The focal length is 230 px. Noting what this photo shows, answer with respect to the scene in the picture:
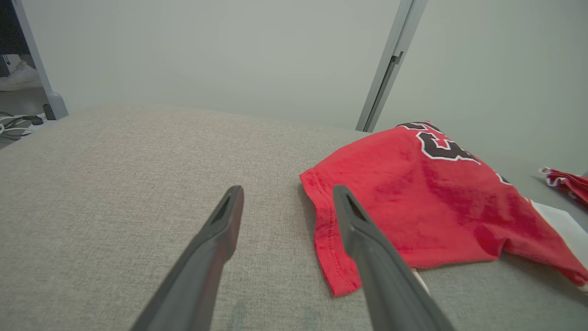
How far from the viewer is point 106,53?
1.961 ft

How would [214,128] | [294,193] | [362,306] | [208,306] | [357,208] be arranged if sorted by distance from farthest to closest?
[214,128]
[294,193]
[362,306]
[357,208]
[208,306]

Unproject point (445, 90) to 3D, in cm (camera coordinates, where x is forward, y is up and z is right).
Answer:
(70.1, 27.2, 47.8)

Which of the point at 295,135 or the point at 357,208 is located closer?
the point at 357,208

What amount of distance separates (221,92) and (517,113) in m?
0.989

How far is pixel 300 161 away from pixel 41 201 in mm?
264

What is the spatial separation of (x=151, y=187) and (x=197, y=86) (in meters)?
0.541

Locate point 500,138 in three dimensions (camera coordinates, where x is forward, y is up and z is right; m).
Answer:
(0.798, 0.141, 0.754)

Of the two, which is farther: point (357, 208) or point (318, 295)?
point (318, 295)

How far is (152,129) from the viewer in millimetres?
319

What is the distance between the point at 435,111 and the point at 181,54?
79.9 centimetres

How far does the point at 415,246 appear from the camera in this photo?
0.667 ft

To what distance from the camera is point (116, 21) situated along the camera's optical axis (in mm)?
554

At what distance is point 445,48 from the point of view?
24.87 inches

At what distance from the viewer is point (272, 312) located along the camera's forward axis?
0.508ft

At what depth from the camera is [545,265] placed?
0.224m

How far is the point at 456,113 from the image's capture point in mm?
744

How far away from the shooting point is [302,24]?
1.916 feet

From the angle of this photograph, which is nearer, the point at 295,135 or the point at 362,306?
the point at 362,306

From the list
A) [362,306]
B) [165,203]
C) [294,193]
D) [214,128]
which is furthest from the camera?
[214,128]

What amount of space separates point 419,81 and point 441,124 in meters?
0.185

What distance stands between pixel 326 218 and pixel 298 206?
0.051 m

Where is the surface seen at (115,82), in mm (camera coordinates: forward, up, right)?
(643, 278, -525)
